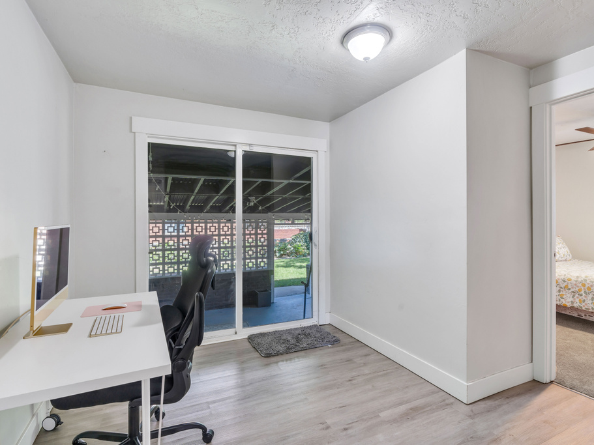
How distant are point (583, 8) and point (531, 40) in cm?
34

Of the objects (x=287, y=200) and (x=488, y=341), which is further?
(x=287, y=200)

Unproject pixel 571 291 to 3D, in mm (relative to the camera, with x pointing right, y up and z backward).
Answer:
(3236, -814, -3802)

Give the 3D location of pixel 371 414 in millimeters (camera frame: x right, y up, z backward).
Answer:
(480, -1238, -2120)

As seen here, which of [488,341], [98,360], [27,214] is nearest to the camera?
[98,360]

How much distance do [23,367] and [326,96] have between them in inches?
112

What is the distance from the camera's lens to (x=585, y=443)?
5.86 feet

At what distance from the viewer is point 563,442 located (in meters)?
1.80

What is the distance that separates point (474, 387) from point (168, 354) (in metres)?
2.06

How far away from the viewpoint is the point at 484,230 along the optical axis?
230 centimetres

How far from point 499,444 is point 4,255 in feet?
8.94

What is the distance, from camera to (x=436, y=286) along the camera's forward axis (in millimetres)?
2472

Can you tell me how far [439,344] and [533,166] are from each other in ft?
5.04

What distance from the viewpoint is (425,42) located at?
2.14 m

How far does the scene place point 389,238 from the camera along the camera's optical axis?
297 centimetres

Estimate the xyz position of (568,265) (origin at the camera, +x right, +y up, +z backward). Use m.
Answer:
(3.81, -0.60, -4.52)

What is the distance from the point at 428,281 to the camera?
255 centimetres

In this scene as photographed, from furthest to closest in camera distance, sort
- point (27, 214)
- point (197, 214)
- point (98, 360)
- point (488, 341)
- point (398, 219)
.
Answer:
point (197, 214) → point (398, 219) → point (488, 341) → point (27, 214) → point (98, 360)

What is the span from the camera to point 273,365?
9.33 ft

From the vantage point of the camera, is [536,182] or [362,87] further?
[362,87]

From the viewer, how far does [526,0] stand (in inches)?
67.0

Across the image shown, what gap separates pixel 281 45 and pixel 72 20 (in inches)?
48.5
